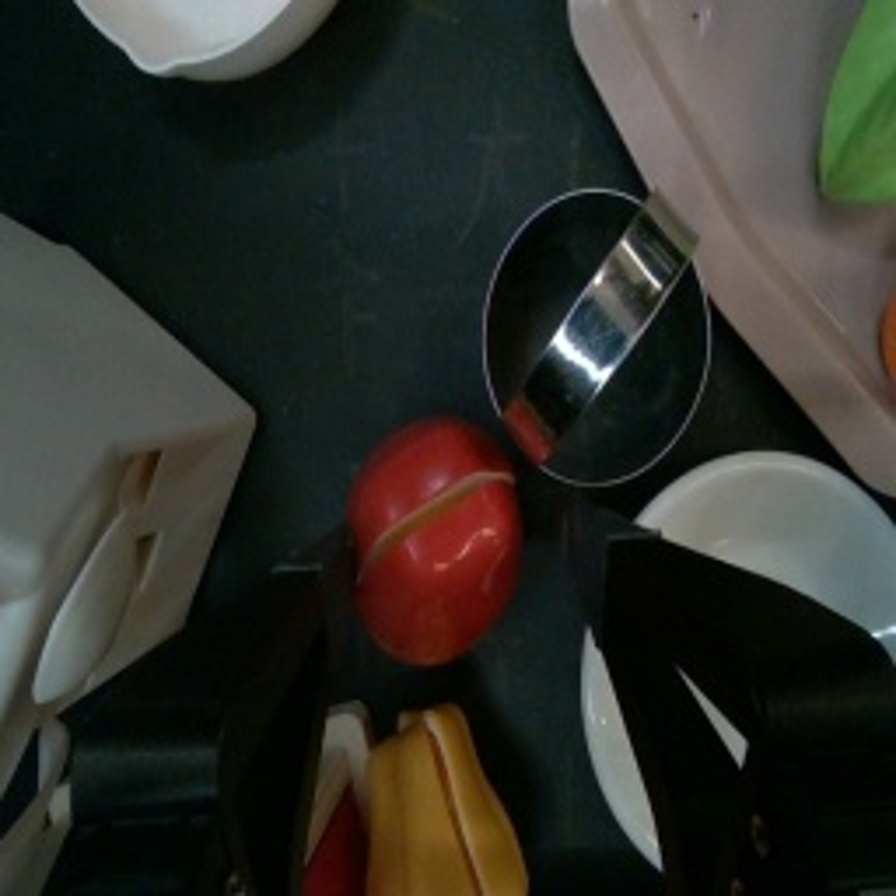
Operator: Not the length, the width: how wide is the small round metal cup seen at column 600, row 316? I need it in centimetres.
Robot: Best guess: 6.5 cm.
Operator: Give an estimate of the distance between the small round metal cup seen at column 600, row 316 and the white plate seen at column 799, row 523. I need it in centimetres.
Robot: Around 9.6 cm, point to point.
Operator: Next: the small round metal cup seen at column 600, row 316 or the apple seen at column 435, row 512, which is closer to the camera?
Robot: The small round metal cup, it seems.
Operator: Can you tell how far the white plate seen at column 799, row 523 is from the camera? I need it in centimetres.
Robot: Roughly 15.2 cm from the viewpoint.
